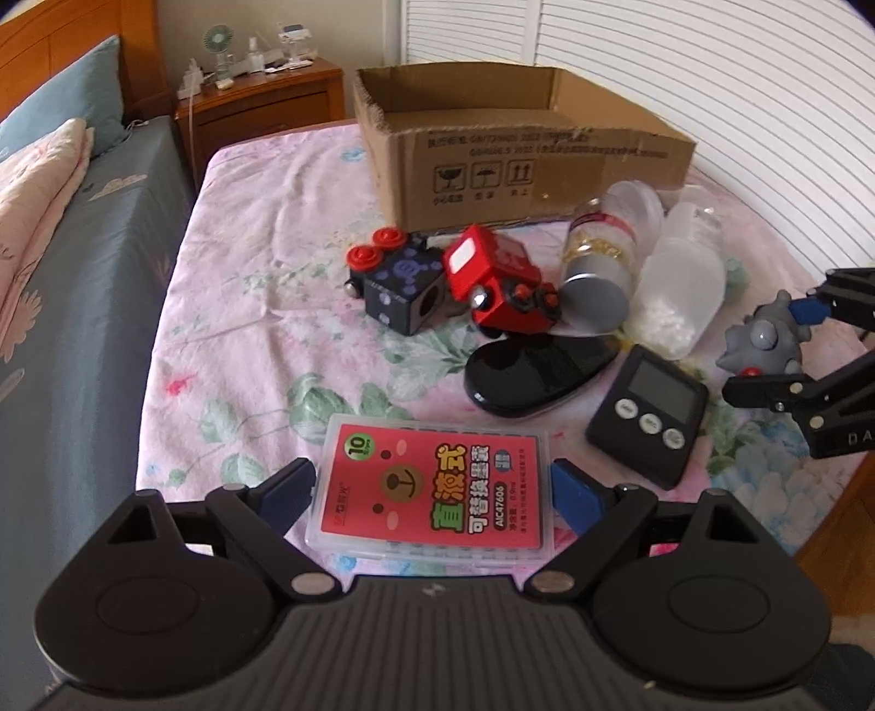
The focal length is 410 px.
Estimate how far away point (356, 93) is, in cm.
29.9
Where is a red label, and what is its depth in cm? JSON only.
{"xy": [429, 495], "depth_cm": 13.5}
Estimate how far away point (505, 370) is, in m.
0.184
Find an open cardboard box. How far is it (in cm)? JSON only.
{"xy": [520, 147], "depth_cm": 22.2}
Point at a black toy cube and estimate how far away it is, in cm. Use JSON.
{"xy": [404, 287], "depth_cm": 19.3}
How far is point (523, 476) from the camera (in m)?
0.139
